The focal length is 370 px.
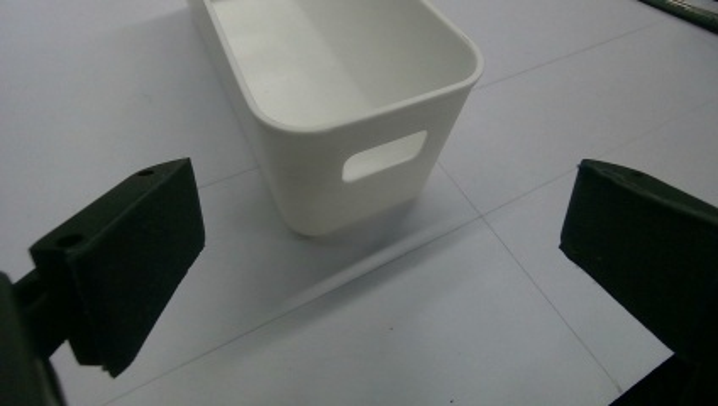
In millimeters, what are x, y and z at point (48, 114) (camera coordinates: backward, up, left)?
(-244, 60, 208)

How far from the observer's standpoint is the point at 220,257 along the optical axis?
0.649 ft

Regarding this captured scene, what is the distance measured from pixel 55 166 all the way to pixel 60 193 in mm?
22

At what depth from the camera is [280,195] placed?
17.6 centimetres

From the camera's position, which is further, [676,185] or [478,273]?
[676,185]

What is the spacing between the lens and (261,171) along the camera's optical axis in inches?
9.02

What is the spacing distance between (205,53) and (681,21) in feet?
1.433

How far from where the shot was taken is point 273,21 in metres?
0.311

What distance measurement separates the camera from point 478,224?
0.218 m

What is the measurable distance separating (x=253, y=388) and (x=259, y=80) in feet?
0.677

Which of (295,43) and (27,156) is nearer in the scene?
(27,156)

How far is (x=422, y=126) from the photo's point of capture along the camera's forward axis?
0.505ft

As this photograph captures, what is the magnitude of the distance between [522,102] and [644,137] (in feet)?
0.295

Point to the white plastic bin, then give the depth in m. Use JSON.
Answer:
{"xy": [339, 93], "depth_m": 0.270}

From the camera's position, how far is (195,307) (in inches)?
7.21

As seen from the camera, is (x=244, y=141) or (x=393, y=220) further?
(x=244, y=141)

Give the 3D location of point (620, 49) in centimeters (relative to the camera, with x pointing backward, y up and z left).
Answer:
(-32.0, 13.5, -23.0)

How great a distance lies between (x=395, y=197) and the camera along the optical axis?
206 mm
